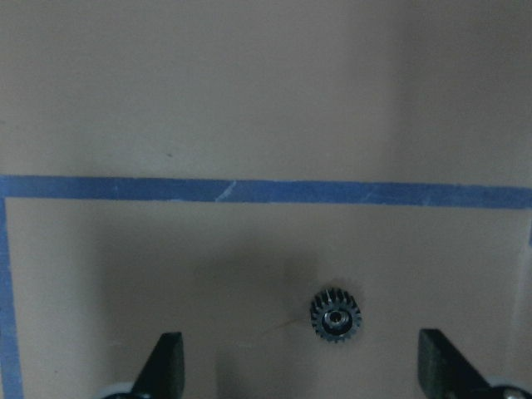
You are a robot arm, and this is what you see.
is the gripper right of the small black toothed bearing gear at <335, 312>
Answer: Nope.
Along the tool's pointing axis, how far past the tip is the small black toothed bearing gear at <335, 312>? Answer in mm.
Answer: That'd be 12mm.
